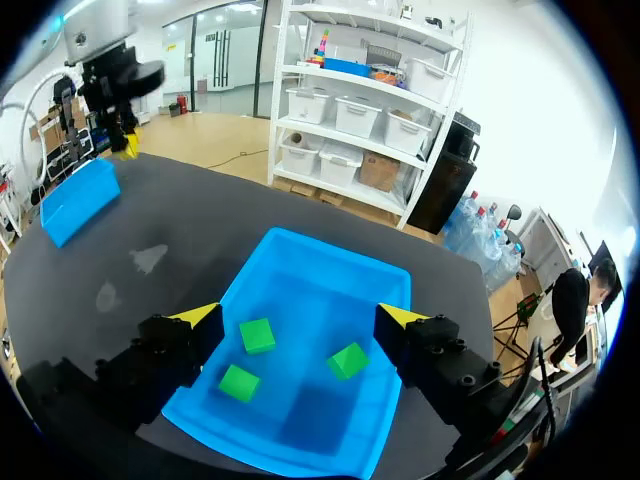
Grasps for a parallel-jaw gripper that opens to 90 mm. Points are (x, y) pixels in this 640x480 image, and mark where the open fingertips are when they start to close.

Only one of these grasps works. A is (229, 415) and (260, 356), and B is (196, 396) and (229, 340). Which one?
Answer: A

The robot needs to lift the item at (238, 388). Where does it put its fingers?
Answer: [[218, 372], [266, 396]]

